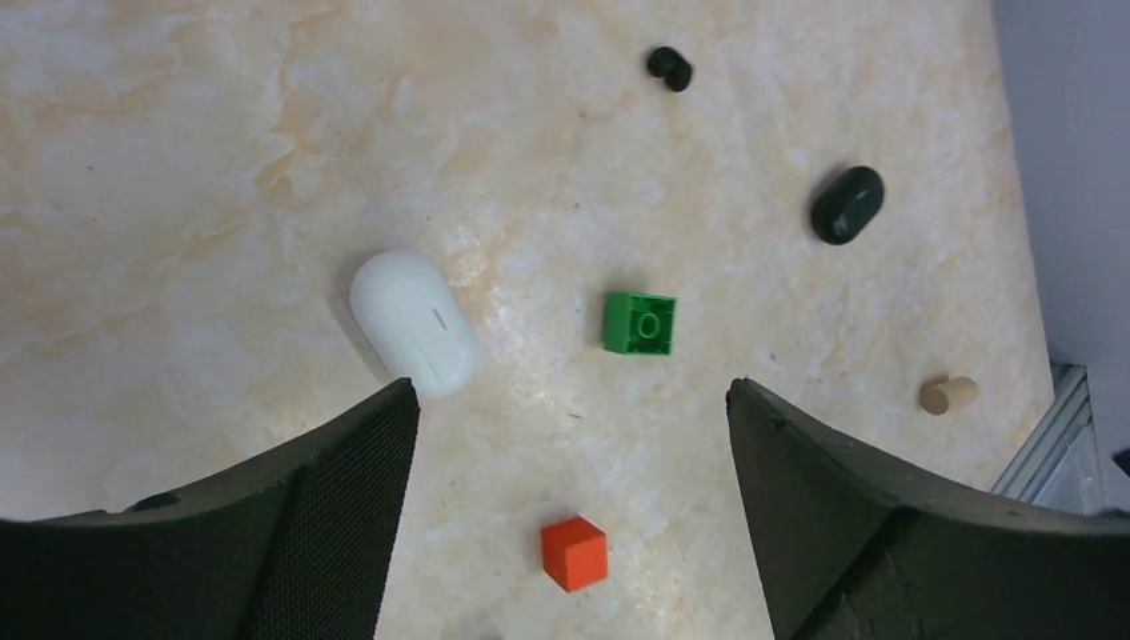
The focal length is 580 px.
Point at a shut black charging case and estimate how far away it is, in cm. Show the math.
Location: (848, 203)
Endpoints: (816, 235), (879, 173)
Apparent span = sqrt((879 - 816)^2 + (235 - 173)^2) = 88 px
Physical span ≈ 6.3 cm
Distance = focal length * physical span / apparent span = 580 * 6.3 / 88 = 41.5 cm
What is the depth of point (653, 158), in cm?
32.4
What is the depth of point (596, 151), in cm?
30.4
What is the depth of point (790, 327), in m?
0.396
